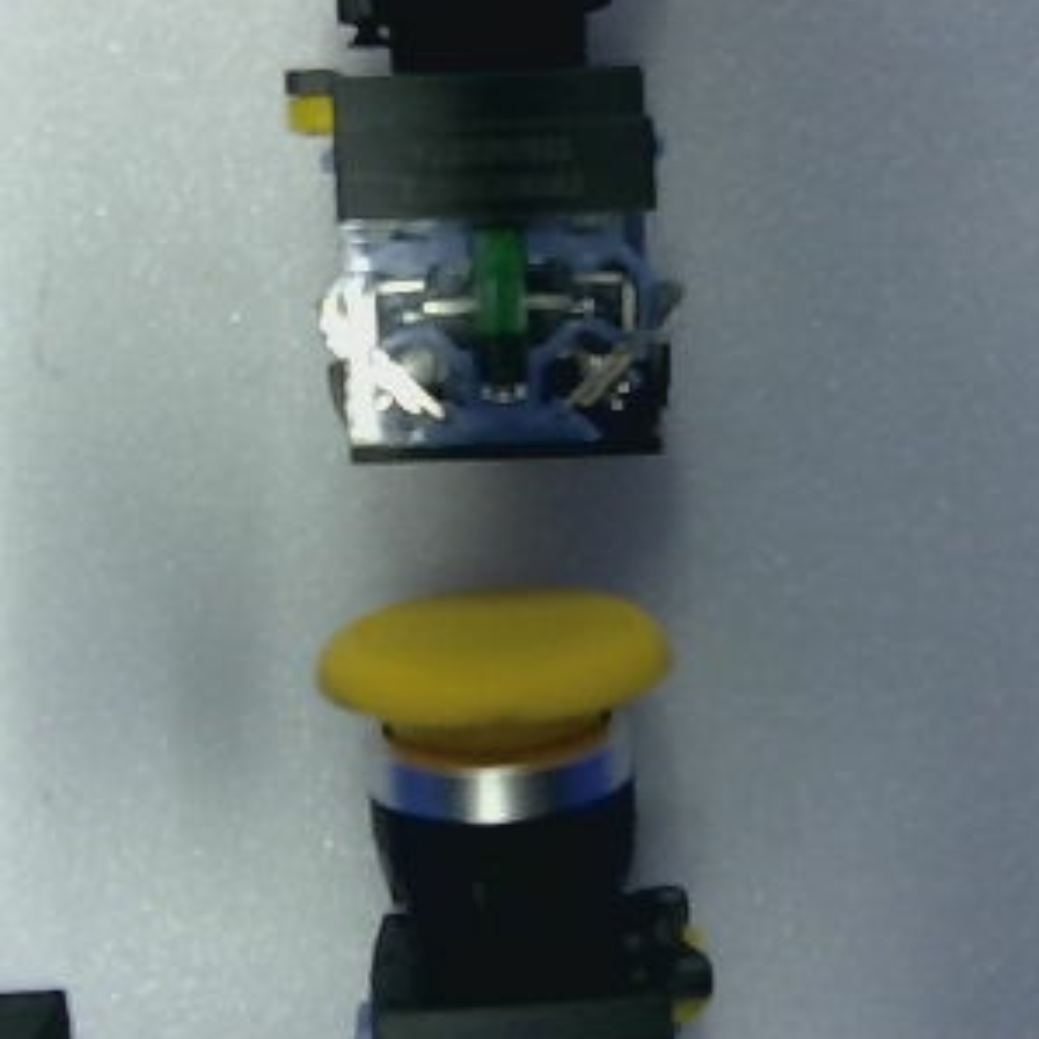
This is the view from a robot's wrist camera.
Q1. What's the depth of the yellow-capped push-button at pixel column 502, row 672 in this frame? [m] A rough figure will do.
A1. Depth: 0.17 meters.

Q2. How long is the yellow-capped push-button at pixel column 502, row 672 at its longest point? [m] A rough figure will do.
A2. It's 0.04 meters long.

